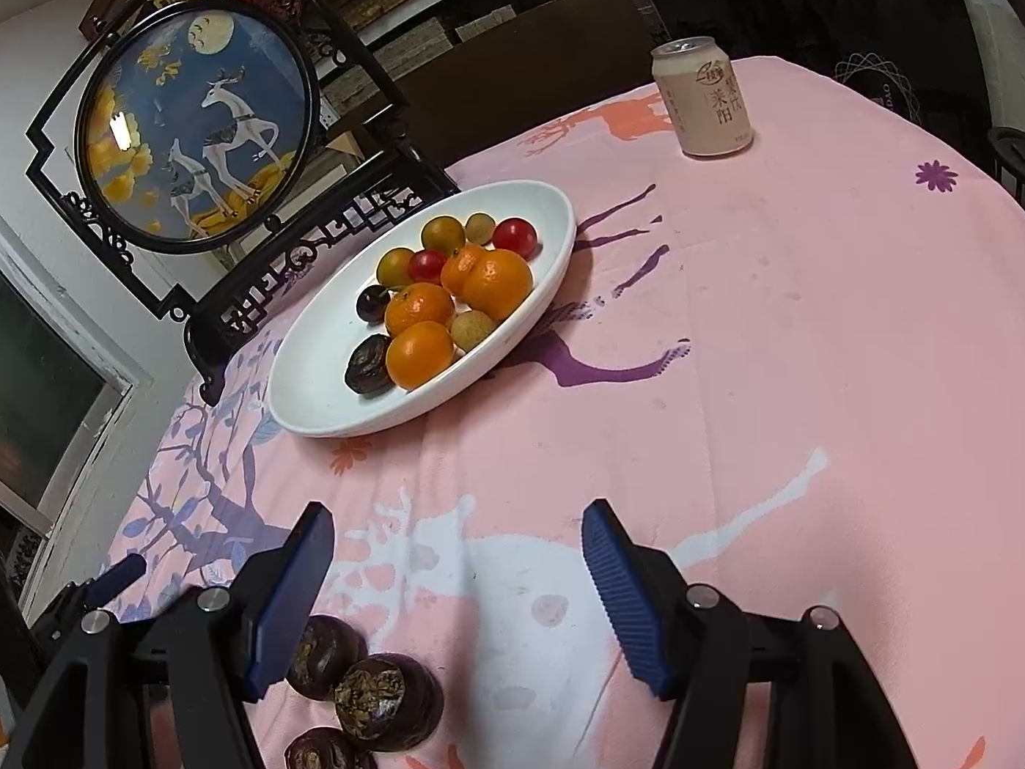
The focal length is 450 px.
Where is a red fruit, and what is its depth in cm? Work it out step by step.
Position in the image: (513, 233)
Endpoints: (495, 228), (537, 244)
Span in the image = √((537 - 495)² + (244 - 228)²) = 45 px
Actual span ≈ 3.0 cm
Depth = focal length · actual span / span in the image = 450 · 3.0 / 45 = 30.0 cm
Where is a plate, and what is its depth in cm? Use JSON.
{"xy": [310, 402], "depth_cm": 31.5}
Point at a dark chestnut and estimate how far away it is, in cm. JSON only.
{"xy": [387, 700], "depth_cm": 13.3}
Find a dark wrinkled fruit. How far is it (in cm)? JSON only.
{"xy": [330, 646], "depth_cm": 16.3}
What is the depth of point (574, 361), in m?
0.22
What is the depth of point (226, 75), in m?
0.34
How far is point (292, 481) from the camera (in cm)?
28.6
